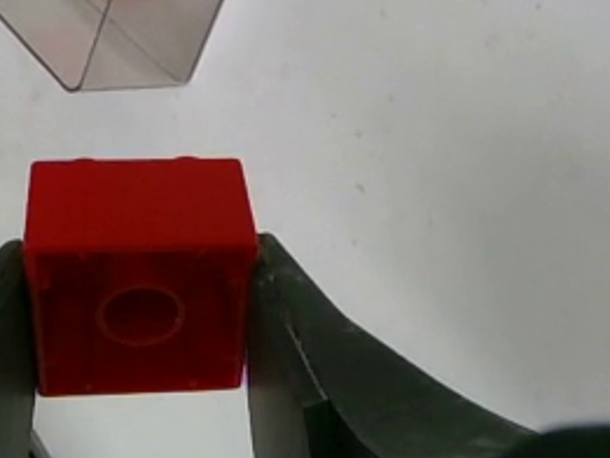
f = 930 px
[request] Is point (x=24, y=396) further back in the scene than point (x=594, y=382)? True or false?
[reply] False
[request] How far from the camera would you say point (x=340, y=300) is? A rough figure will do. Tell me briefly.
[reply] Approximately 0.36 metres.
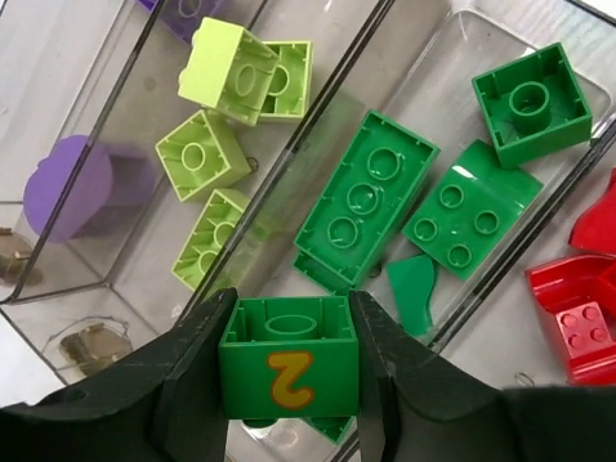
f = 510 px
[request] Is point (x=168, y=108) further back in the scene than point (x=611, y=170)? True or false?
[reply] True
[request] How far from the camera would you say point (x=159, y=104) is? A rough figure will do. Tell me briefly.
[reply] Approximately 0.23 metres.
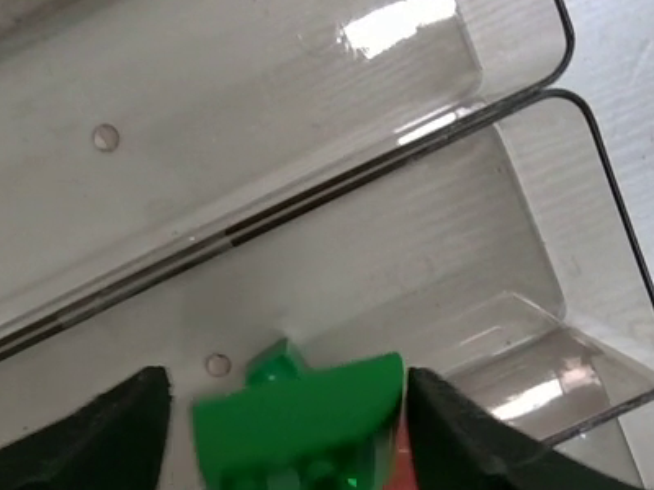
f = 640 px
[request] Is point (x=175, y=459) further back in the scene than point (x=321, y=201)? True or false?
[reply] True
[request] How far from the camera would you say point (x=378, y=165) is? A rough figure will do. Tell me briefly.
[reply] Approximately 0.14 metres.
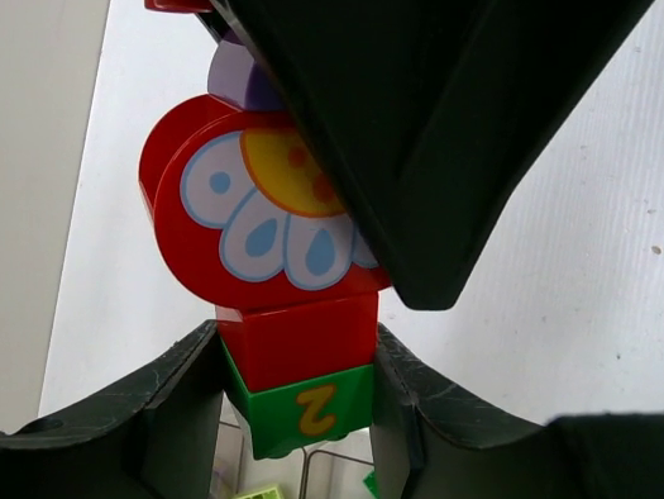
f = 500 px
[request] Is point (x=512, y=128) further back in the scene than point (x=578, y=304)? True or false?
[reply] False
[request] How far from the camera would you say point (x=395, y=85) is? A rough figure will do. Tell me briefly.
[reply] Approximately 0.08 metres.
